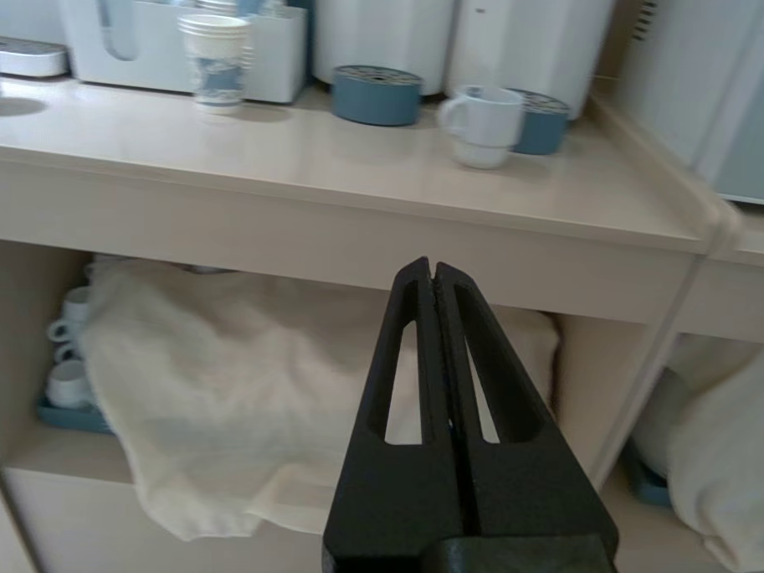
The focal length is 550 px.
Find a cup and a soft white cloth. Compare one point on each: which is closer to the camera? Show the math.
Cup: pixel (479, 116), depth ~ 55.5 cm
Soft white cloth: pixel (227, 355), depth ~ 77.7 cm
Depths: 55.5 < 77.7
Closer to the camera: cup
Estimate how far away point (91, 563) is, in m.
0.89
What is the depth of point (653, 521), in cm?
82.6
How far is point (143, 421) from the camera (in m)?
0.78
